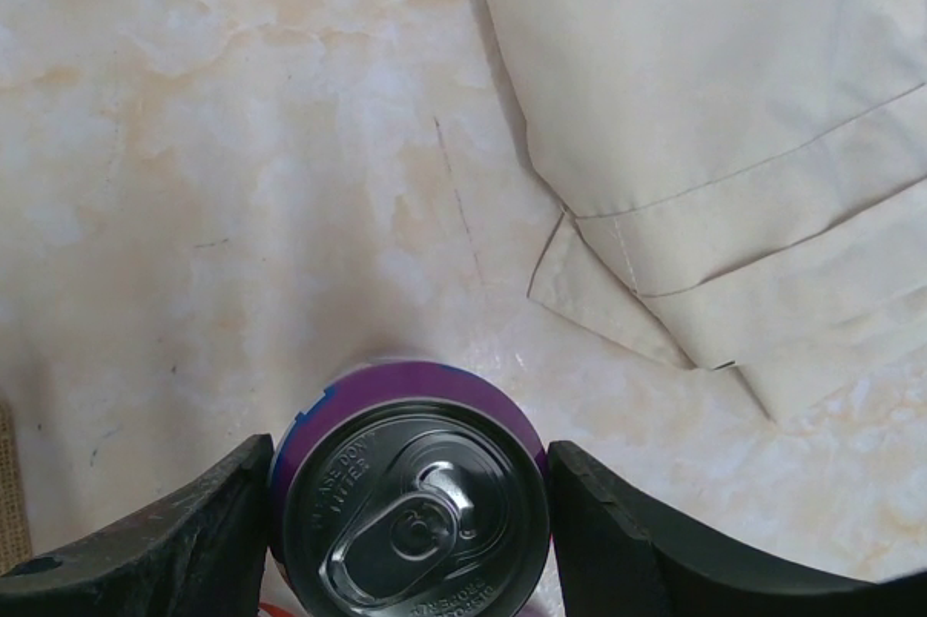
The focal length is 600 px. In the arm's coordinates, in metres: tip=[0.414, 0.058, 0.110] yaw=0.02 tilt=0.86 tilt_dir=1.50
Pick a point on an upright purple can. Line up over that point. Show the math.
Upright purple can: at (413, 527)
Going straight down, the gripper lands at: (420, 451)
Offset right in the picture: about -0.004 m
Offset up in the picture: about -0.011 m
Picture right, in the arm's axes = (cos(yaw), sin(yaw)) = (cos(0.02), sin(0.02)) = (1.000, 0.020)
Picture up, in the arm's axes = (-sin(yaw), cos(yaw)) = (-0.020, 1.000)
Move = offset right * picture right + offset up * picture up = -0.004 * (1.000, 0.020) + (-0.011) * (-0.020, 1.000) = (-0.004, -0.011) m
Target = tip + move = (0.414, 0.058) + (-0.004, -0.011) = (0.410, 0.047) m
Length of the move = sqrt((-0.004)^2 + (-0.011)^2) = 0.012 m
Lined up already (within 0.02 m)? 0.012 < 0.02, so yes
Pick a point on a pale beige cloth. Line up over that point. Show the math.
Pale beige cloth: at (743, 166)
Going straight down, the gripper lands at: (420, 451)
Offset right in the picture: about 0.117 m
Offset up in the picture: about 0.093 m
Picture right, in the arm's axes = (cos(yaw), sin(yaw)) = (cos(0.02), sin(0.02)) = (1.000, 0.020)
Picture up, in the arm's axes = (-sin(yaw), cos(yaw)) = (-0.020, 1.000)
Move = offset right * picture right + offset up * picture up = 0.117 * (1.000, 0.020) + 0.093 * (-0.020, 1.000) = (0.115, 0.095) m
Target = tip + move = (0.414, 0.058) + (0.115, 0.095) = (0.529, 0.153) m
Length of the move = sqrt(0.115^2 + 0.095^2) = 0.149 m
Lined up already (within 0.02 m)? 0.149 >= 0.02, so no
